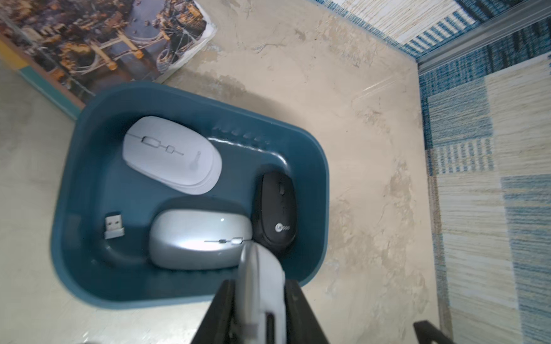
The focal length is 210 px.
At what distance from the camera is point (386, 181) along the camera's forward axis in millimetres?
427

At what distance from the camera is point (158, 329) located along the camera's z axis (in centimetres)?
20.1

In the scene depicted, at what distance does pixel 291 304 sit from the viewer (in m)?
0.077

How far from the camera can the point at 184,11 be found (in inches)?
8.97

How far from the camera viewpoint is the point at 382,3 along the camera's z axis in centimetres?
40.7

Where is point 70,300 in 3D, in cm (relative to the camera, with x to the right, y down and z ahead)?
(-17.6, 10.4, 16.8)

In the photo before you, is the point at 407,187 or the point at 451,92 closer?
the point at 407,187

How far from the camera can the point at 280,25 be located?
1.058 feet

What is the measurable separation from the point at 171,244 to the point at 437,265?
1.942 feet

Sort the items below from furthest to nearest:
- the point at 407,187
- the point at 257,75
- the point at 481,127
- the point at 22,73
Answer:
the point at 481,127 → the point at 407,187 → the point at 257,75 → the point at 22,73

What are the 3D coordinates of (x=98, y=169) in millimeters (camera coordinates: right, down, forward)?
(-156, -2, 173)

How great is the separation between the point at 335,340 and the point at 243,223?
233 mm

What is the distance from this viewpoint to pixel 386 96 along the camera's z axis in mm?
458

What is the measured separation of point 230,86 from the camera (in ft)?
0.874

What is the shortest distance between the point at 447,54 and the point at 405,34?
0.143 m

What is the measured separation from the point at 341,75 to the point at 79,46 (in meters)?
0.368

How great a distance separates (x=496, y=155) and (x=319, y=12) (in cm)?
48.2

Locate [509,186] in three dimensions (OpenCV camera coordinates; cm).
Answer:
(48.8, 2.8, 47.7)

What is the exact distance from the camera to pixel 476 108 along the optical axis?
1.732 ft

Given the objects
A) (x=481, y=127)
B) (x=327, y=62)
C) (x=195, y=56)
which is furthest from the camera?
(x=481, y=127)

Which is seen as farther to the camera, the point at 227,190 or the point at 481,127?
the point at 481,127

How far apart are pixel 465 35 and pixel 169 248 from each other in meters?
0.686

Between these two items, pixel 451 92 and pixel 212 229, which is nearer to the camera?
pixel 212 229
